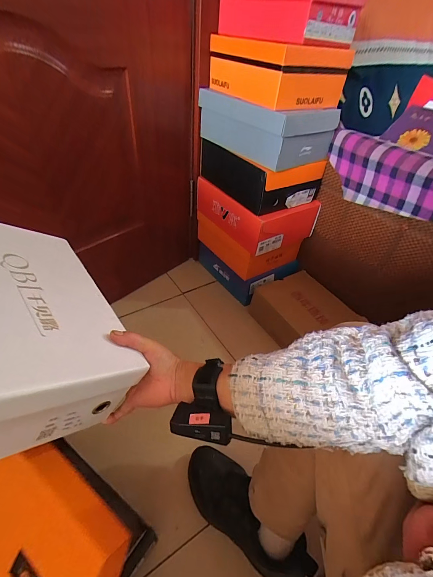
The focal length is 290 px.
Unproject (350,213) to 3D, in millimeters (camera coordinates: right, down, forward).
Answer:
(371, -206, 799)

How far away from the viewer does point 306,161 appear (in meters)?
0.750

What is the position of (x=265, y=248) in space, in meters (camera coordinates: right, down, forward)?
(0.143, -0.116, 0.834)

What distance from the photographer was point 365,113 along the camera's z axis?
90.8cm

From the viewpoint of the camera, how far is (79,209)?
2.700 ft

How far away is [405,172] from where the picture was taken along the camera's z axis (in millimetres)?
638

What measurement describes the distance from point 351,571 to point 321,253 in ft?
2.577

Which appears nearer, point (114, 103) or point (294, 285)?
point (114, 103)

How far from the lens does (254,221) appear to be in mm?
785

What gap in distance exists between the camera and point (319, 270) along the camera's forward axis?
95.7cm

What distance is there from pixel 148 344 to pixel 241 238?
0.544 m

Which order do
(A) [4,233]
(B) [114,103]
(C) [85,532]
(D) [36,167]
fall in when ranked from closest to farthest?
(C) [85,532], (A) [4,233], (D) [36,167], (B) [114,103]

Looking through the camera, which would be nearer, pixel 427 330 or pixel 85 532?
pixel 427 330

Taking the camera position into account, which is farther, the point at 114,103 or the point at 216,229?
the point at 216,229

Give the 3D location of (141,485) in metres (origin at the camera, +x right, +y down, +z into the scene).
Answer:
(-0.157, 0.417, 0.609)

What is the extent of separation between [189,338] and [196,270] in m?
0.293

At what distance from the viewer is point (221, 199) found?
34.43 inches

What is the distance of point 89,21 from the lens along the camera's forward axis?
2.207ft

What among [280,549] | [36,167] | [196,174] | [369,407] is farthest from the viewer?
[196,174]

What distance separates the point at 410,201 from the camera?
2.147 feet

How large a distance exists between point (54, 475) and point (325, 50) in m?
0.919

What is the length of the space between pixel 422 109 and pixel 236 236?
0.607m

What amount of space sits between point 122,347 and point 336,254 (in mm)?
731
